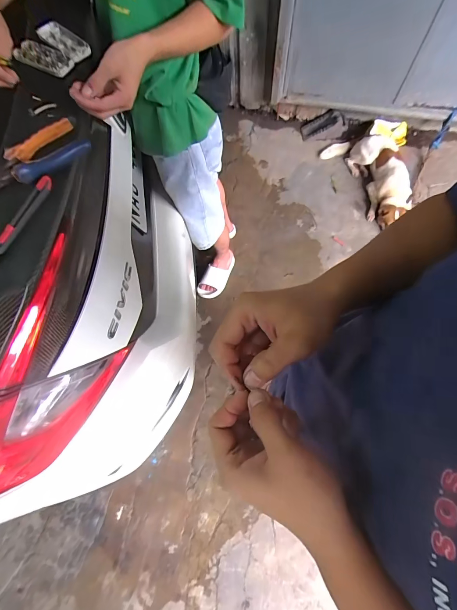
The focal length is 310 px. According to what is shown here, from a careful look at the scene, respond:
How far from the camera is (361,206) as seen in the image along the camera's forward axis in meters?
1.738

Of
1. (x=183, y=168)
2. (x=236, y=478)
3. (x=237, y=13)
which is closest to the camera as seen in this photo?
(x=236, y=478)

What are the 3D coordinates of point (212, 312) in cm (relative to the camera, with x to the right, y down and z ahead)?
(-7.7, 3.8, 151.7)

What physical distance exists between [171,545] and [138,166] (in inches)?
52.98

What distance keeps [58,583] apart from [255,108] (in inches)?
105.99

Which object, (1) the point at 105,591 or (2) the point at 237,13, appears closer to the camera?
(2) the point at 237,13

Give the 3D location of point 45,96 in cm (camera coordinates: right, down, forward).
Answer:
(-35.3, -40.2, 59.0)

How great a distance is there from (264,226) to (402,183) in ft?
2.466

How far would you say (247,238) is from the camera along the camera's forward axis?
1.627 meters

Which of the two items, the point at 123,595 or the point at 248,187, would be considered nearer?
the point at 123,595

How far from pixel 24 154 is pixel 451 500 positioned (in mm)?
619

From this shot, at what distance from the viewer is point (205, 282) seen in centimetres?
148.3

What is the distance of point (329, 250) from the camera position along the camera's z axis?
5.284ft

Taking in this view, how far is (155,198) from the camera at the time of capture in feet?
3.213

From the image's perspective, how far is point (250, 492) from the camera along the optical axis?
0.802 feet

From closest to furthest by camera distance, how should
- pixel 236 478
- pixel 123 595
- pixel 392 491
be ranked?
pixel 392 491
pixel 236 478
pixel 123 595

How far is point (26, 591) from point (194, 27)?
5.851 feet

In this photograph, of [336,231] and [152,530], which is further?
[336,231]

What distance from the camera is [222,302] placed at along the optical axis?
4.969 feet

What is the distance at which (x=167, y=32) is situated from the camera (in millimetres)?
514

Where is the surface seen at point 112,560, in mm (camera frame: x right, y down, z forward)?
(-434, 954, 1145)

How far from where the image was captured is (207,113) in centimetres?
77.7

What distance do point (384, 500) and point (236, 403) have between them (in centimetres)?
13.1
